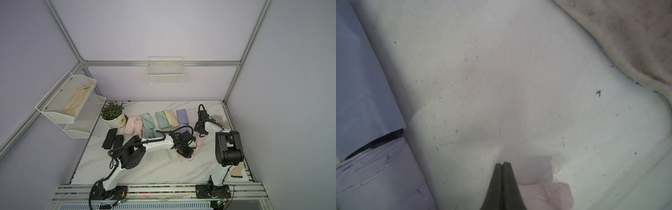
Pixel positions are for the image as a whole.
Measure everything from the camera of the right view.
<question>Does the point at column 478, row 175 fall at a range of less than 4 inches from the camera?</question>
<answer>no</answer>
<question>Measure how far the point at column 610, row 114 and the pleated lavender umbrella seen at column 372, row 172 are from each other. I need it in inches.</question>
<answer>9 inches</answer>
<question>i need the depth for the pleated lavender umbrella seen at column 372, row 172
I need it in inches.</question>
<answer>4 inches</answer>
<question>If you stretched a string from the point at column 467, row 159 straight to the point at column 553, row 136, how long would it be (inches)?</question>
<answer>4 inches</answer>
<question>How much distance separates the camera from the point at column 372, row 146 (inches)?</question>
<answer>4 inches</answer>
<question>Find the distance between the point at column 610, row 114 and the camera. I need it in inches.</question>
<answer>4 inches</answer>
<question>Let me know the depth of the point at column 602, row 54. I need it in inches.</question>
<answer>4 inches</answer>
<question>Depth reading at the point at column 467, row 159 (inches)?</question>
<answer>5 inches</answer>
